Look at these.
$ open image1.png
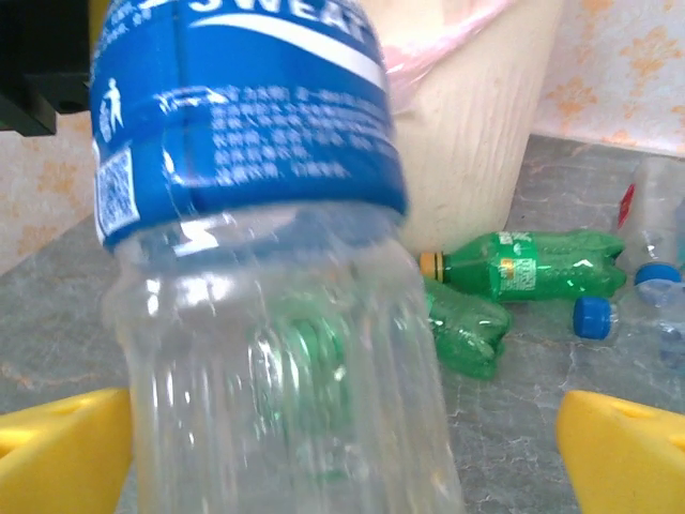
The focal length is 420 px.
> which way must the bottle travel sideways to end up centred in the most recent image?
Left
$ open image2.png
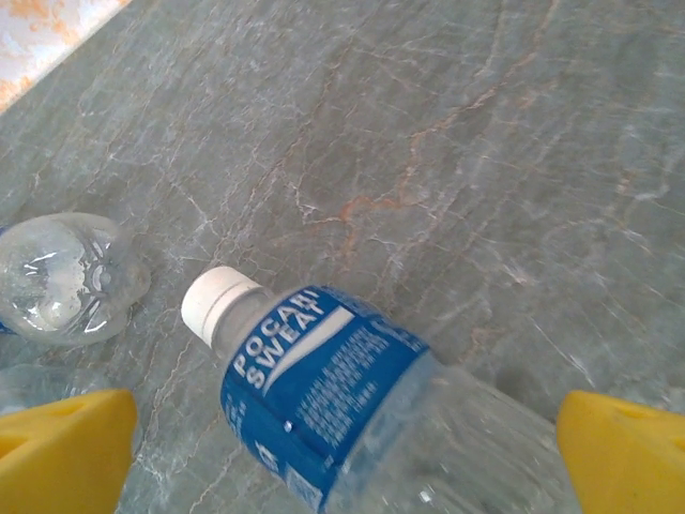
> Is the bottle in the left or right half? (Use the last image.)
Left
